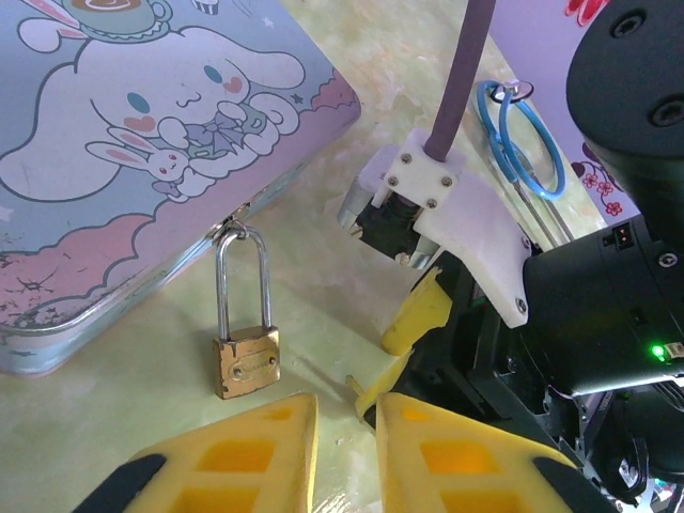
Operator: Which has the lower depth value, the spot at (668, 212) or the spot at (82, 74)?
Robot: Of the spot at (668, 212) and the spot at (82, 74), the shallower in depth is the spot at (668, 212).
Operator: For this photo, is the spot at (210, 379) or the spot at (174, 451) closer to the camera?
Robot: Weighing the spot at (210, 379) against the spot at (174, 451) for camera distance, the nearer is the spot at (174, 451).
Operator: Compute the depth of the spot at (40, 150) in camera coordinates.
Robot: Relative to the camera, the spot at (40, 150) sits at a depth of 113 mm.
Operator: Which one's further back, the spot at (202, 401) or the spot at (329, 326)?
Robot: Between the spot at (202, 401) and the spot at (329, 326), the object deeper in the scene is the spot at (329, 326).
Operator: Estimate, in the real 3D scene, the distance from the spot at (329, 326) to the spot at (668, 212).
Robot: From the spot at (329, 326) to the spot at (668, 212) it is 171 mm.
